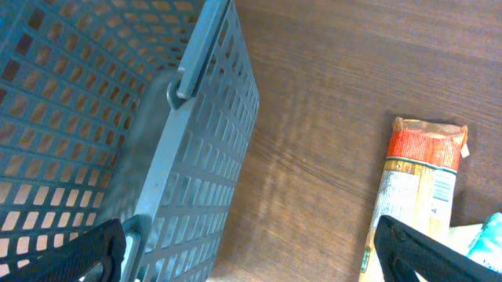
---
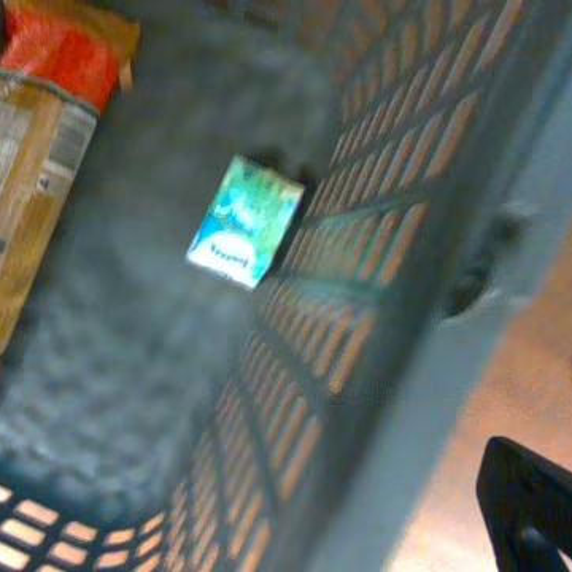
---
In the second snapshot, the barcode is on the left.
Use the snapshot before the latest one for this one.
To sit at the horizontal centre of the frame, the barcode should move left.
